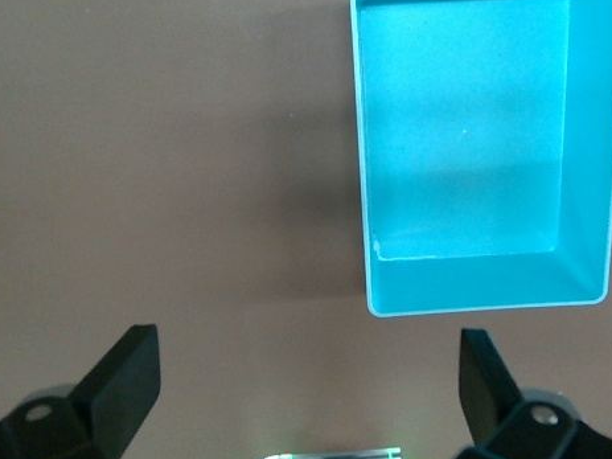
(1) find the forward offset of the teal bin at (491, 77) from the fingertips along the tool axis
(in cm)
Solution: ~39.8 cm.
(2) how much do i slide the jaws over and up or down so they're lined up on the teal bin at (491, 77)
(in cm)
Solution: Right by 16.8 cm, up by 9.8 cm.
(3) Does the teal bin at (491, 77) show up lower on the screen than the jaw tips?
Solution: No.
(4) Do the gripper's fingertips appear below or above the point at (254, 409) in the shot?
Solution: Above.
